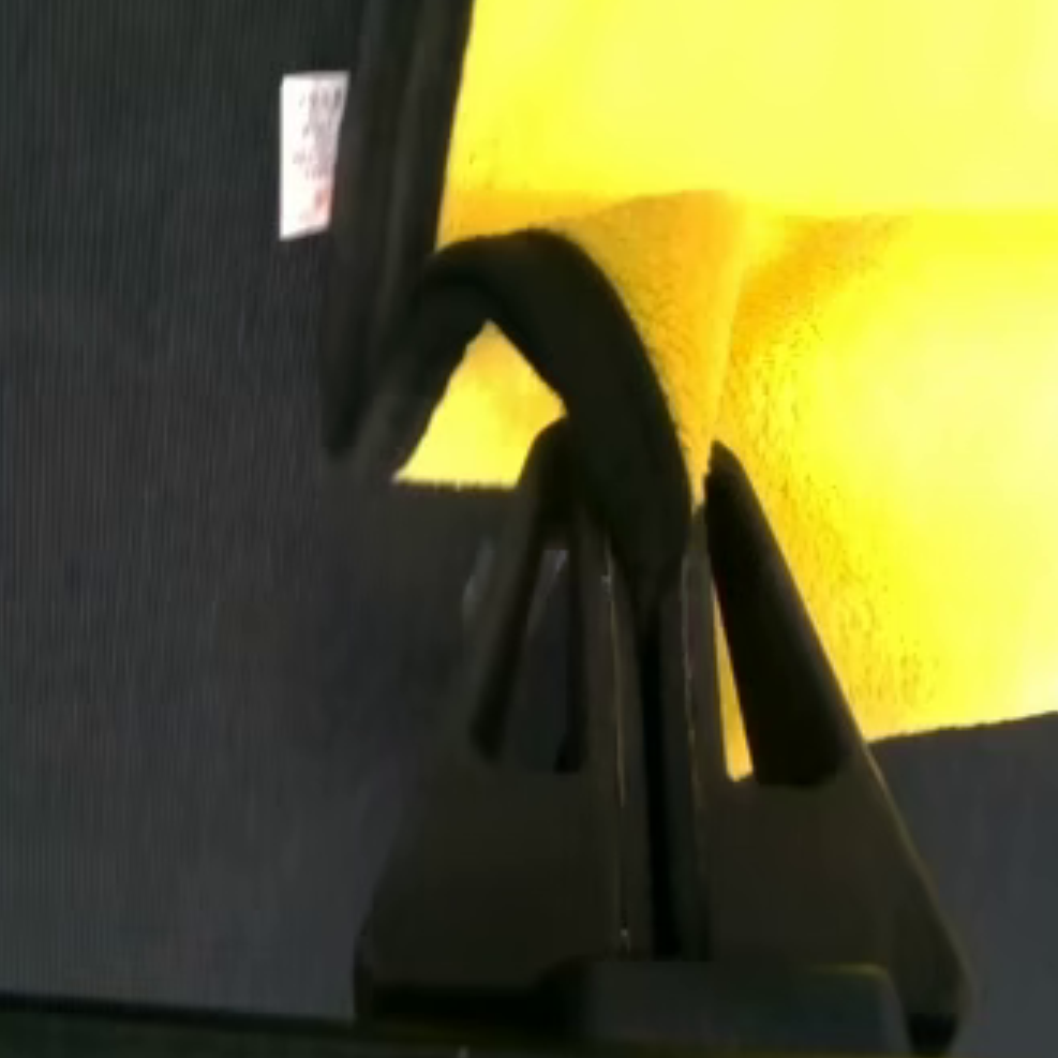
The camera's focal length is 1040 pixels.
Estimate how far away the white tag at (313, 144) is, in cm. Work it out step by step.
True span ~ 2.5 cm
Edges: (313, 75), (313, 233)
Span in the image = 233 - 75 = 158 px
Depth = focal length * true span / span in the image = 1040 * 2.5 / 158 = 16.5 cm
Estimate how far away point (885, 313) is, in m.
0.197
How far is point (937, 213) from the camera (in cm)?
20.3
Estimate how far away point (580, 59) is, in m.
0.177
